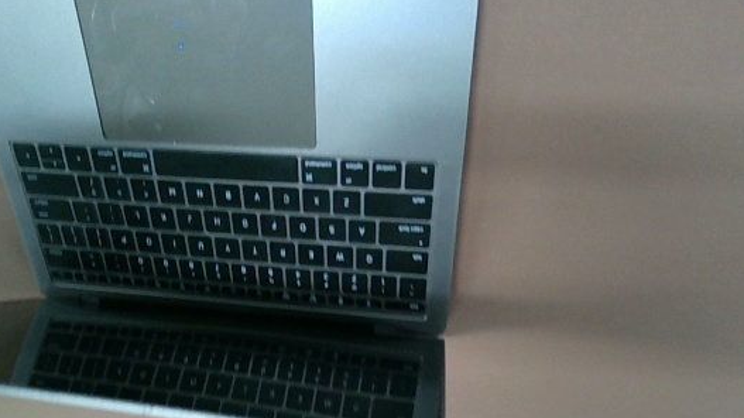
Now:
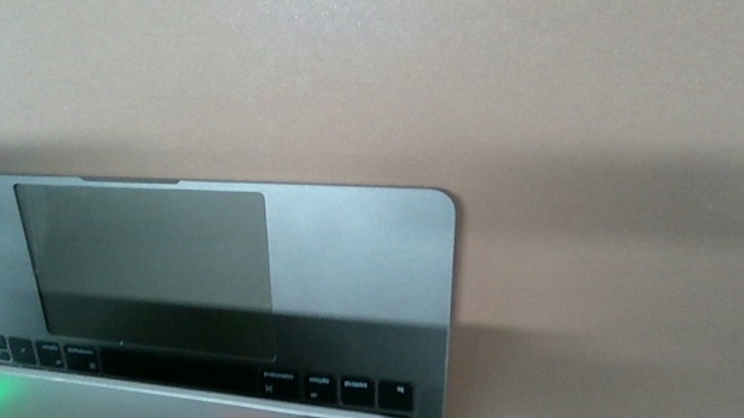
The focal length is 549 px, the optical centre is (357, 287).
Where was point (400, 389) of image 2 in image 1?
[423, 169]
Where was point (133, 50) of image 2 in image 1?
out of view
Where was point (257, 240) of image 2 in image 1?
[304, 34]
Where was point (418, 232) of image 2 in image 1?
[446, 20]
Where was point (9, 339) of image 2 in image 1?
[64, 148]
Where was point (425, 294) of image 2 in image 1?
[449, 78]
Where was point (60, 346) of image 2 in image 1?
[114, 151]
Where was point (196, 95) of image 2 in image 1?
out of view
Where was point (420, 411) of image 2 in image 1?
[439, 189]
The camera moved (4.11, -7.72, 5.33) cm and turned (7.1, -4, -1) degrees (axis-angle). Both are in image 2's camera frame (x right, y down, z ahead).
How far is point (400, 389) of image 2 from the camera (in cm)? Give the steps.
Same point in image 1: (423, 169)
Lens distortion: small
Without the rotation = (423, 169) rotated by (-7.1, 4, 1) degrees = (462, 239)
Disparity in y = 239 - 389 = -150 px
Pixels from centre = 239 - 287 = -48 px
Depth = (focal length × move down - pixels from centre × move ahead) / disparity = (549 × (-7.72) - (-48) × 5.33) / (-150) = (-4238.28 - (-255.84)) / (-150) = -3982.44 / (-150) = 26.5 cm
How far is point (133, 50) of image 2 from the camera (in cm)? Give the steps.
Same point in image 1: out of view, so can't triangulate
Depth ≈ 24.2 cm
